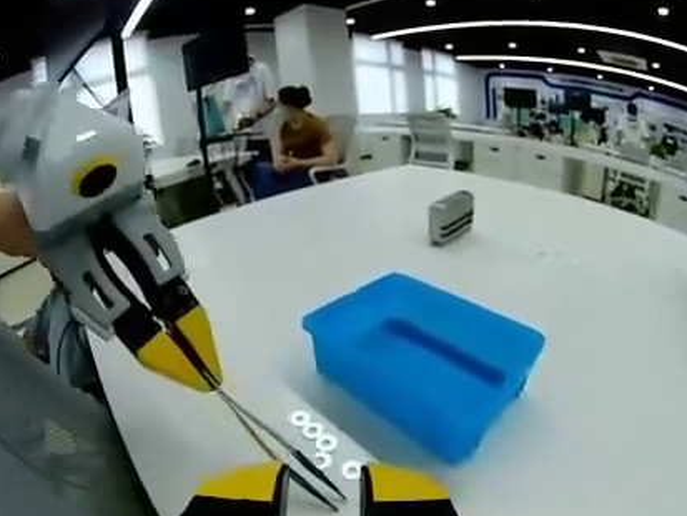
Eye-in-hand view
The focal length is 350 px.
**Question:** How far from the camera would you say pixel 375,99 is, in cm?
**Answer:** 507.0

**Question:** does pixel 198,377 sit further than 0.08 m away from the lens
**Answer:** Yes.

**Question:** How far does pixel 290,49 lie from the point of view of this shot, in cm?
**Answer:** 350.9

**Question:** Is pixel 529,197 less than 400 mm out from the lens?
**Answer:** No.

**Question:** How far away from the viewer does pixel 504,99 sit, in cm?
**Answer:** 434.3

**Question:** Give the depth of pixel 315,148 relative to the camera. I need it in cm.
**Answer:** 205.1

